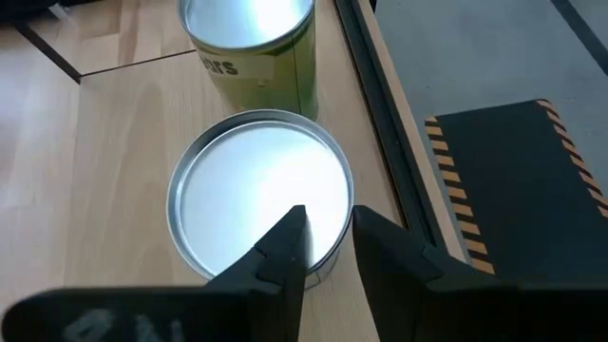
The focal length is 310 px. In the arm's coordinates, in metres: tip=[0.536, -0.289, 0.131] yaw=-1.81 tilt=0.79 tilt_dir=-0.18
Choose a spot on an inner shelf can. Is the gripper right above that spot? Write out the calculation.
Inner shelf can: pixel (256, 190)
Spot straight below the gripper: (332, 223)
Offset right in the image: about -0.028 m
Offset up in the image: about 0.013 m
Image right, in the arm's axes = (cos(yaw), sin(yaw)) = (cos(-1.81), sin(-1.81)) = (-0.237, -0.972)
Image up, in the arm's axes = (-sin(yaw), cos(yaw)) = (0.972, -0.237)
Move = offset right * image right + offset up * image up = -0.028 * (-0.237, -0.972) + 0.013 * (0.972, -0.237) = (0.019, 0.024) m
Target = tip + move = (0.536, -0.289) + (0.019, 0.024) = (0.555, -0.265) m
Length of the move = sqrt(0.019^2 + 0.024^2) = 0.031 m
Lined up (within 0.02 m)? 0.031 >= 0.02, so no
